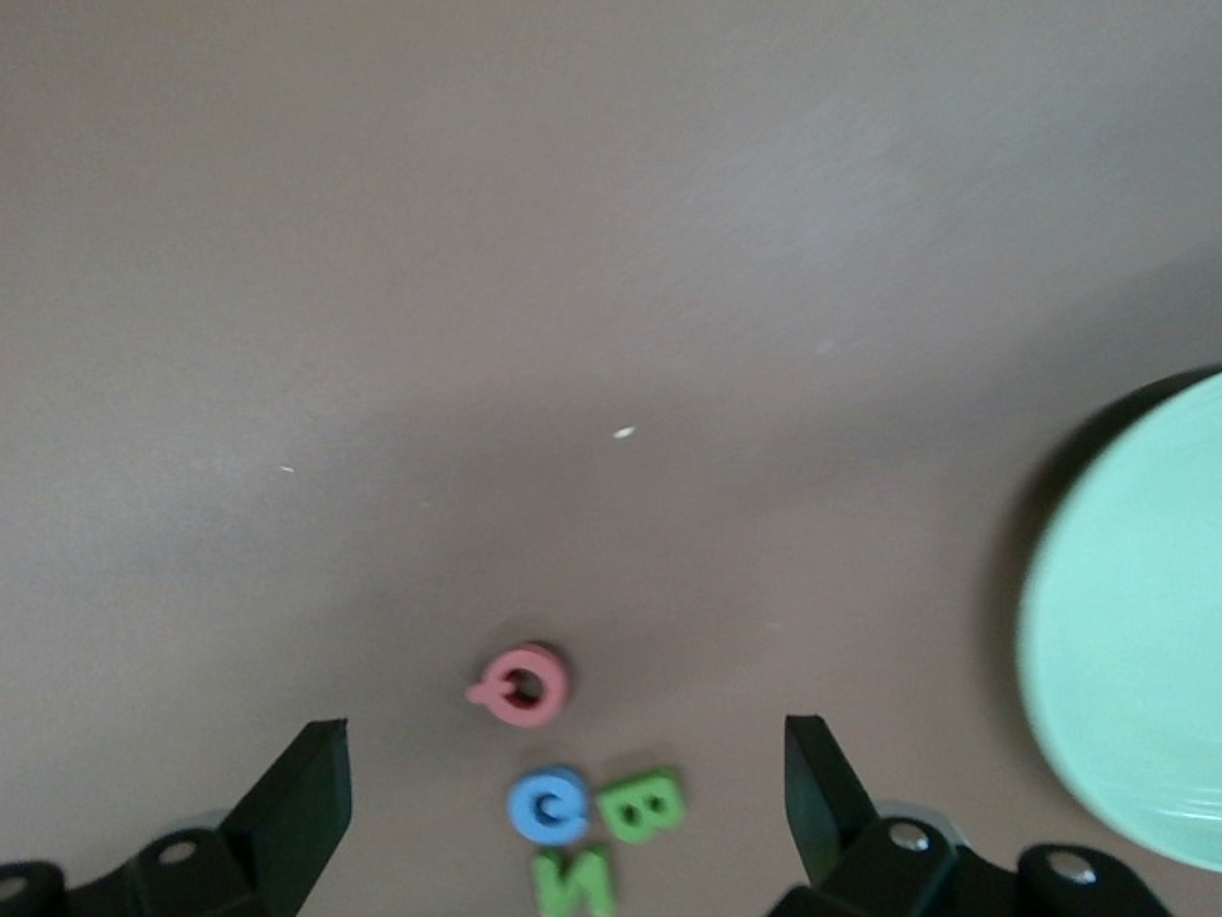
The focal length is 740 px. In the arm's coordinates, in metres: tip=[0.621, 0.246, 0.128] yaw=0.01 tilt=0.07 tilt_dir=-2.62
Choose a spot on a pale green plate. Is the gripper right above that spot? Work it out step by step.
Pale green plate: at (1137, 610)
Going straight down, the gripper lands at: (605, 564)
Offset right in the image ≈ 0.205 m
Offset up in the image ≈ -0.017 m
Image right, in the arm's axes = (cos(yaw), sin(yaw)) = (cos(0.01), sin(0.01)) = (1.000, 0.010)
Image up, in the arm's axes = (-sin(yaw), cos(yaw)) = (-0.010, 1.000)
Move = offset right × image right + offset up × image up = 0.205 × (1.000, 0.010) + (-0.017) × (-0.010, 1.000) = (0.205, -0.015) m
New position = tip + move = (0.621, 0.246) + (0.205, -0.015) = (0.826, 0.231) m
Distance to move = √(0.205² + (-0.015)²) = 0.206 m
Lined up (within 0.02 m)? 0.206 ≥ 0.02, so no
